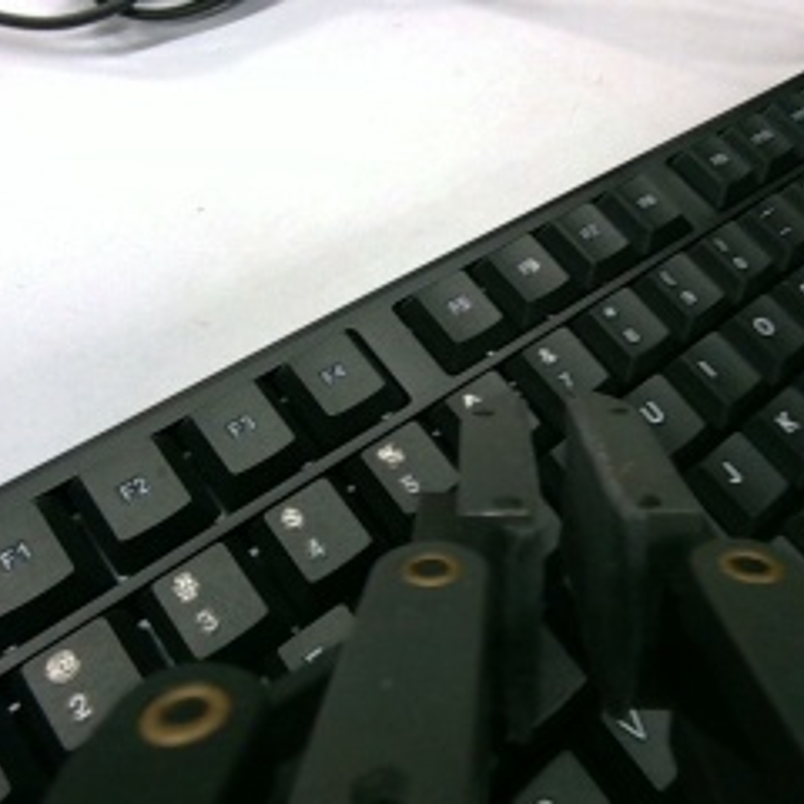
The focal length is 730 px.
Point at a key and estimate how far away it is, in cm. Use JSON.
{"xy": [340, 393], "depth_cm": 12.9}
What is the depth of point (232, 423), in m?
0.123
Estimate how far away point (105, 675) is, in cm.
10.2
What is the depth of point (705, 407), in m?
0.148
